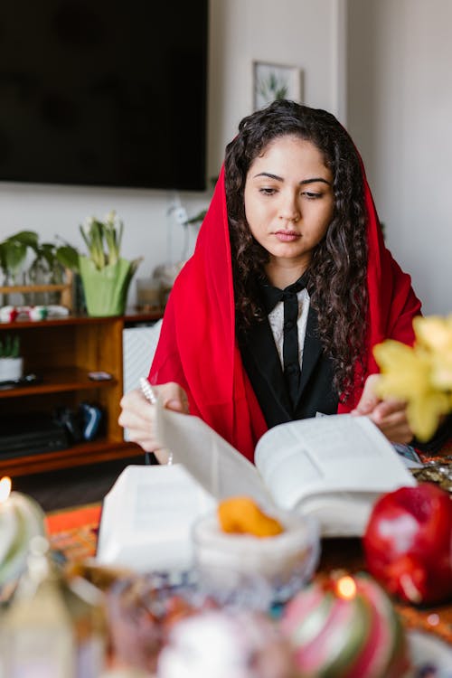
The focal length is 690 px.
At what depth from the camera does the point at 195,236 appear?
3385mm

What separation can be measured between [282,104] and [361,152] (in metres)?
2.95

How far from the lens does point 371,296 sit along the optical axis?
1338 mm

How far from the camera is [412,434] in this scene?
1061 millimetres

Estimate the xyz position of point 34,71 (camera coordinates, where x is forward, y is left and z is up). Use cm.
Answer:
(284, 79, 111)

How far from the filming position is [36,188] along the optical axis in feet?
9.72

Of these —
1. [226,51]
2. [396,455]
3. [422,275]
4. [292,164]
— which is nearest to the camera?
[396,455]

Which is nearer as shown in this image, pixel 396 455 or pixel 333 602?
pixel 333 602

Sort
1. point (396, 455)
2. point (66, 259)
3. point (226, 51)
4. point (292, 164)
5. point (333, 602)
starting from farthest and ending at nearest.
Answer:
1. point (226, 51)
2. point (66, 259)
3. point (292, 164)
4. point (396, 455)
5. point (333, 602)

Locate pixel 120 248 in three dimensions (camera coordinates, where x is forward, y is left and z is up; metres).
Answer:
(3.21, 0.49, 0.42)

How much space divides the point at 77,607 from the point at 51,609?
21 millimetres

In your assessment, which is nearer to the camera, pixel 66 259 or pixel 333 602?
pixel 333 602

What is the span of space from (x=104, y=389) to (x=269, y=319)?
1723mm

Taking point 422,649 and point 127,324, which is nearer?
point 422,649

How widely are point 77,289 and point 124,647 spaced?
2.59 metres

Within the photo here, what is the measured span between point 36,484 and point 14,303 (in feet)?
2.46

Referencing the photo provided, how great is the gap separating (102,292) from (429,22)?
2627mm

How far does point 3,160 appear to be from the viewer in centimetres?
282

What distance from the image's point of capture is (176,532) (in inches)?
25.5

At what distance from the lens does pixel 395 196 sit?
4188 mm

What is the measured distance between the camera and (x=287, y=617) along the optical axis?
1.55 ft

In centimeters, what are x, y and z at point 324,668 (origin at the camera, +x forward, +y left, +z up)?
(43, -6, -21)

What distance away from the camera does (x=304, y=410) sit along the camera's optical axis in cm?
135
